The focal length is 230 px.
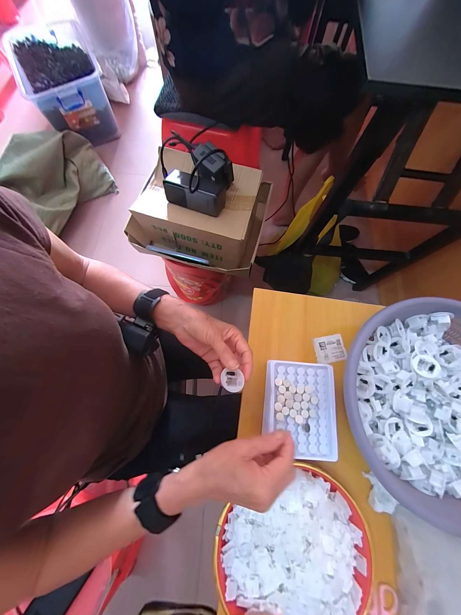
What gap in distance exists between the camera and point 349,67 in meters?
0.531

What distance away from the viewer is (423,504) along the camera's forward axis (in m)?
0.282

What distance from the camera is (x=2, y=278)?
17.5 cm

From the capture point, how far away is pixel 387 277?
87.3cm

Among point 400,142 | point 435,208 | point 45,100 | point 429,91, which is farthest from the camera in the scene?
point 45,100

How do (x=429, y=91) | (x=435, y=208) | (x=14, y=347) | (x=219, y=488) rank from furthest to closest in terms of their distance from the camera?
(x=435, y=208), (x=429, y=91), (x=219, y=488), (x=14, y=347)

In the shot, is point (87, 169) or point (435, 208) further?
point (87, 169)

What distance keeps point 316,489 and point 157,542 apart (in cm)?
77.0

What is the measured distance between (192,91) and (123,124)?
87.5 centimetres

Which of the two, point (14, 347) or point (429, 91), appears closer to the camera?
point (14, 347)

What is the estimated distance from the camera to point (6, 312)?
0.172m

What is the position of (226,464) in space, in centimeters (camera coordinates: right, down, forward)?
(-0.4, 17.3, 25.0)

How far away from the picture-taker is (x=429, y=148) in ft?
2.806

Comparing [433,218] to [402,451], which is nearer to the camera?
[402,451]

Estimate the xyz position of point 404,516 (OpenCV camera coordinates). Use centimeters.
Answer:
(25.6, 30.8, 33.5)

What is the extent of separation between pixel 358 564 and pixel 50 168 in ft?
4.770

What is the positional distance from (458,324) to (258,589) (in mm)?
487

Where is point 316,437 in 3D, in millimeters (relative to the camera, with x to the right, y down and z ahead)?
(124, 187, 326)

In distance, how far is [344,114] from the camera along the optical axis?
63.2 cm

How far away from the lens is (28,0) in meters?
1.232

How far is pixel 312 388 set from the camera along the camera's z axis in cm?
34.4

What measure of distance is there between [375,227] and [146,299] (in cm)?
111.4

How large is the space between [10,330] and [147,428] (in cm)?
31.8
